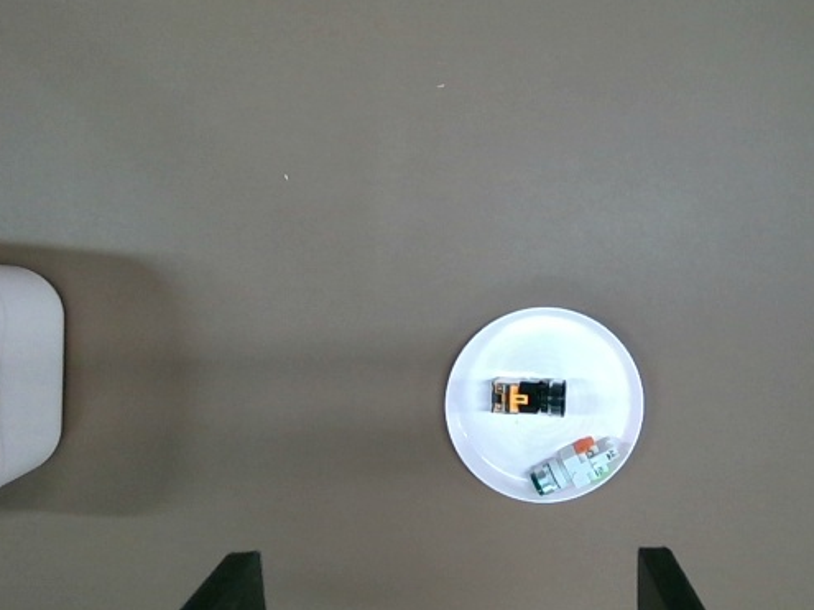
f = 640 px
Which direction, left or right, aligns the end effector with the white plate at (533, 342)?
Should be right.
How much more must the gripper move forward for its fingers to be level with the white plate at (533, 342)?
17.3 in or so.
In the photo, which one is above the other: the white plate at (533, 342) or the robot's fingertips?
In the photo, the white plate at (533, 342) is above the robot's fingertips.
